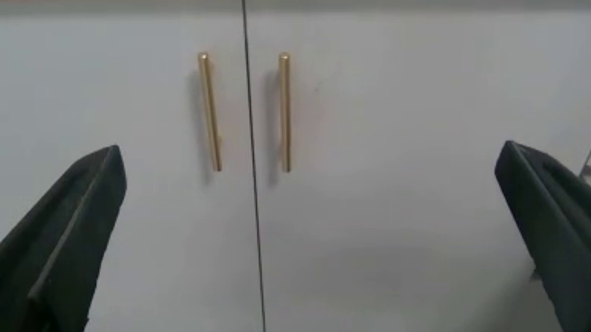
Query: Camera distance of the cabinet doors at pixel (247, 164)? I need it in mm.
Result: around 632 mm
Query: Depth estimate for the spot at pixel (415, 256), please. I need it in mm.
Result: around 756 mm
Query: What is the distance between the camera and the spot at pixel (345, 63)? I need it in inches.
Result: around 21.4 in
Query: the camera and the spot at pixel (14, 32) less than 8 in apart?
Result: no
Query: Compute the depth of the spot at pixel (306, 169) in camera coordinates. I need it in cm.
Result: around 64.1 cm
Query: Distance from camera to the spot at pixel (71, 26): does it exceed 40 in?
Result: no
